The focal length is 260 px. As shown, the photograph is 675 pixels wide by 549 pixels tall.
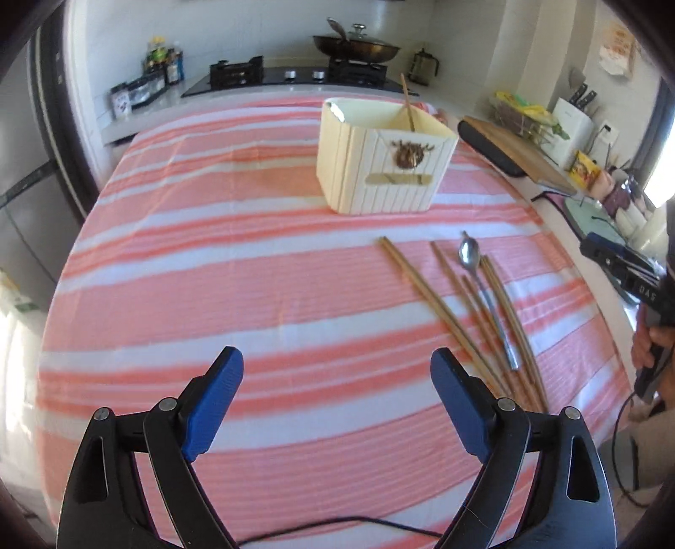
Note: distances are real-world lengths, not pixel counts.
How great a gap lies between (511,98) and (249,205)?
3.249 ft

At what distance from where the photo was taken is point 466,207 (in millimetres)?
383

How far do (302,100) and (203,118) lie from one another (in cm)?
25.1

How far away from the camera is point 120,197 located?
31.8 centimetres

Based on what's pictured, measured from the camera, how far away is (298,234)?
0.30 m

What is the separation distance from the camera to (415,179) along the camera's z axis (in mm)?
304

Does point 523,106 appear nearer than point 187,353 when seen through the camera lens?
No

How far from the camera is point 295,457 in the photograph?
164 millimetres

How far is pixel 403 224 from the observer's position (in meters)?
0.33

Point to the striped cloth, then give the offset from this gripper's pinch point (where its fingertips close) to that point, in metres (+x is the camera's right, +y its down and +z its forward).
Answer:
[236, 287], offset (-0.098, -0.027, 0.118)

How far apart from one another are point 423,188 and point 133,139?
0.72 m

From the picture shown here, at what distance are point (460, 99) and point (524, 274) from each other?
2.849ft

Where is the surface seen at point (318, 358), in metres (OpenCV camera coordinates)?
(-0.014, 0.068, 0.217)

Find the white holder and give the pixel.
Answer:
(382, 162)

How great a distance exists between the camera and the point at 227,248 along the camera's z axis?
27.5 centimetres

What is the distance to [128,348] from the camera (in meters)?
0.19

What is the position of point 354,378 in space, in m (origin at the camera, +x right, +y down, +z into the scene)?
(0.016, 0.083, 0.210)

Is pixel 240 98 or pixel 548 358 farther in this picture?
pixel 240 98

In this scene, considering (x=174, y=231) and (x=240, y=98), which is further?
(x=240, y=98)
